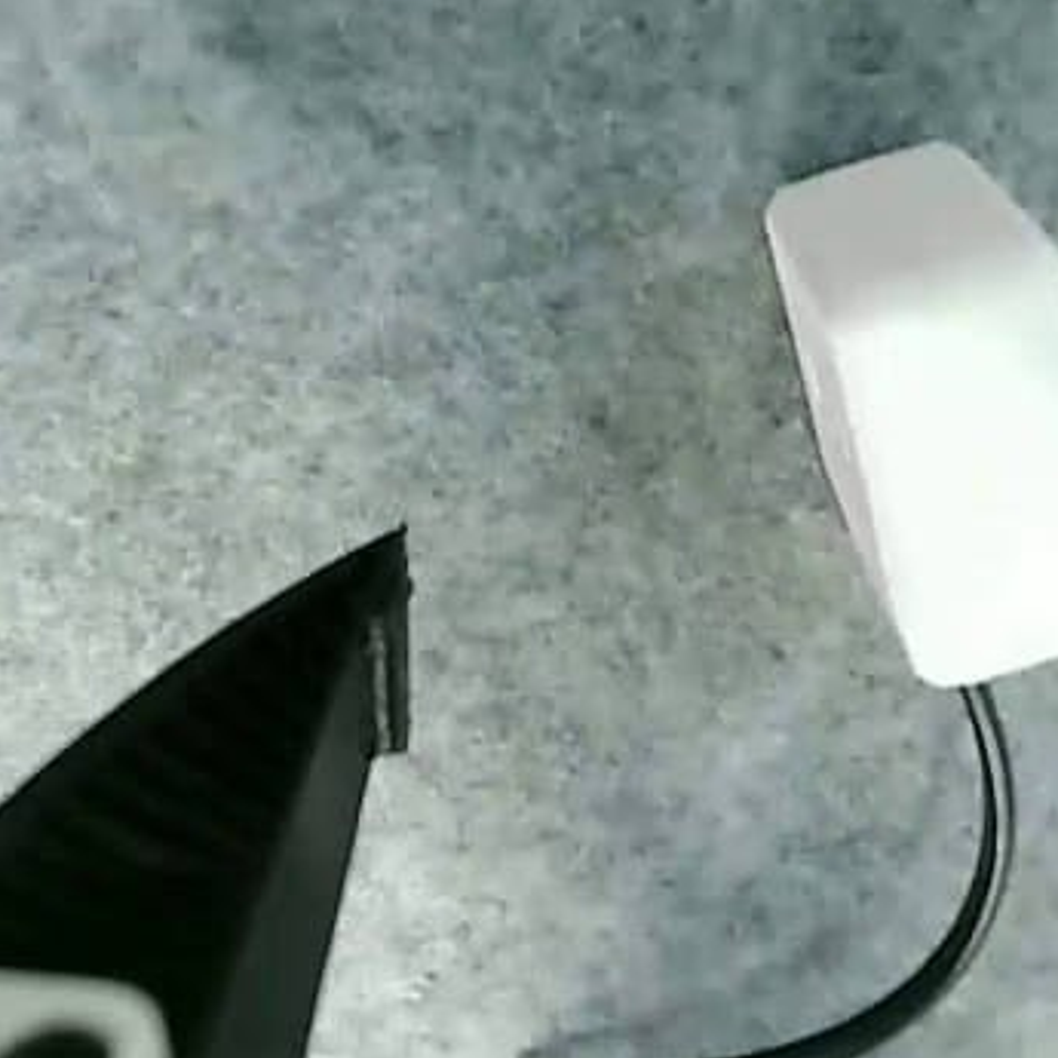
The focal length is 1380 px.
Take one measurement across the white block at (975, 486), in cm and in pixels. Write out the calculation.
True size ≈ 4.9 cm
Opposite edges: (893, 155), (1022, 670)
Apparent size = √((1022 - 893)² + (670 - 155)²) = 531 px
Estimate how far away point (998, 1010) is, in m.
0.199
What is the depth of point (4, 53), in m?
0.131
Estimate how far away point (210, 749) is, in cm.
10.0
